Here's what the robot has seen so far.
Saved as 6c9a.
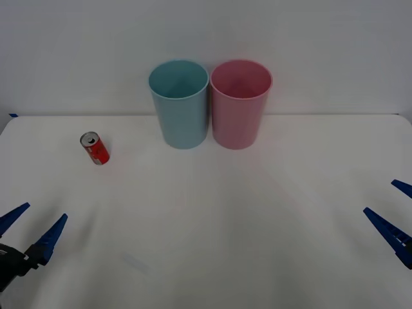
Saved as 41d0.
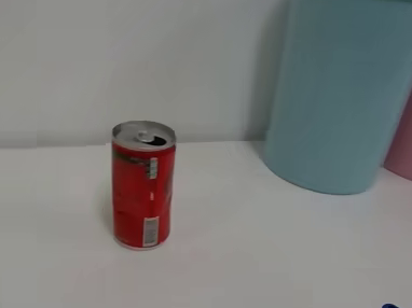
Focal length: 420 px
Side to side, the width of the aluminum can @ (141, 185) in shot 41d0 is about 51 millimeters.
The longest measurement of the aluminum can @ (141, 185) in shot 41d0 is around 110 millimeters.
